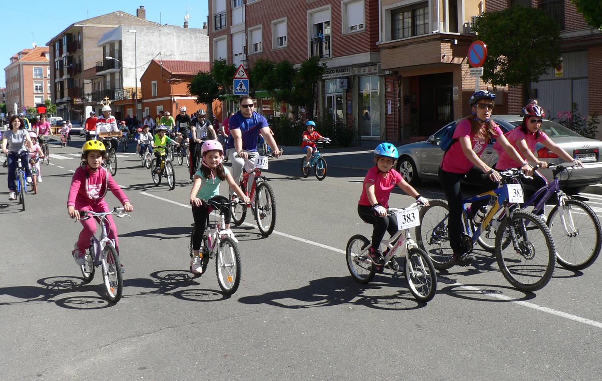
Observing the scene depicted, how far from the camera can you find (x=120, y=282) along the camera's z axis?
5.51 meters

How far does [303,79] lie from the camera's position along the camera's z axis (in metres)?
32.3

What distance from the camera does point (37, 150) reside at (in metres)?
14.1

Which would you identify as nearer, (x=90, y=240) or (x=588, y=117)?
(x=90, y=240)

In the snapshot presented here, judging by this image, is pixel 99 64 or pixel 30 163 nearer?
pixel 30 163

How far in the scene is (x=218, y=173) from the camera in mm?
6250

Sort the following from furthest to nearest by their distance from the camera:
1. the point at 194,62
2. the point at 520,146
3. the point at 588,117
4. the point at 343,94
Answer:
the point at 194,62 > the point at 343,94 > the point at 588,117 > the point at 520,146

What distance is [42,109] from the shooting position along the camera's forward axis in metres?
61.0

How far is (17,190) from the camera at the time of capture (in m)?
12.8

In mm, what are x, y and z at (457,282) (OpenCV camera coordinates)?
(1471, 870, 6145)

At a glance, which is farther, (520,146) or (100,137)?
(100,137)

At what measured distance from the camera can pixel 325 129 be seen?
2895 cm

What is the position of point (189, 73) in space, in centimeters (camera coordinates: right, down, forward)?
(-998, -1055, 5872)

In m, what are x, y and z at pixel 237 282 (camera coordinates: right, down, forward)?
(-0.56, 0.81, 5.75)

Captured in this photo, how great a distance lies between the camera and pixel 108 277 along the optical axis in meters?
5.74

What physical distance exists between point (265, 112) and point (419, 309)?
34243 millimetres

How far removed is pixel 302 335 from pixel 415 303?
3.97 feet

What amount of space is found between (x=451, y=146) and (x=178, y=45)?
66.6 metres

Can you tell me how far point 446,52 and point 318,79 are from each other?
28.4 feet

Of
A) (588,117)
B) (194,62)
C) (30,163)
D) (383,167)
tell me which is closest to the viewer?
(383,167)

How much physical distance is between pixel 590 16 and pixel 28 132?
13.2 metres

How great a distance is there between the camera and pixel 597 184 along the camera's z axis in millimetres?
12883

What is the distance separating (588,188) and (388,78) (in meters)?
17.5
